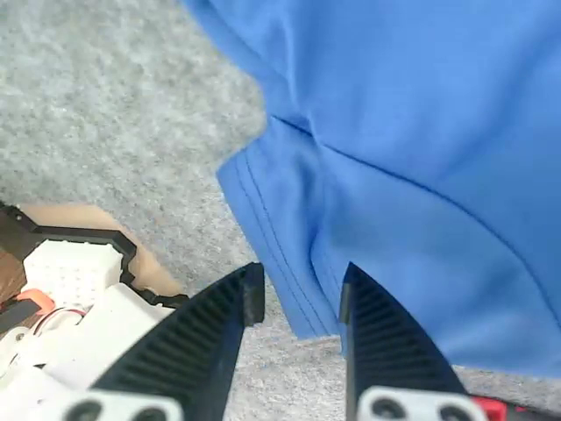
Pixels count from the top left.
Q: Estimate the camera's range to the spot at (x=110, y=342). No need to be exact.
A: I'd estimate 19cm.
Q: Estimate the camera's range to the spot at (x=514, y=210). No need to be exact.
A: I'd estimate 14cm.
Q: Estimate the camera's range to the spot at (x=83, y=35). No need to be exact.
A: I'd estimate 14cm.
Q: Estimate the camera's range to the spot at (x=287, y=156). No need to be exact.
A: I'd estimate 15cm.
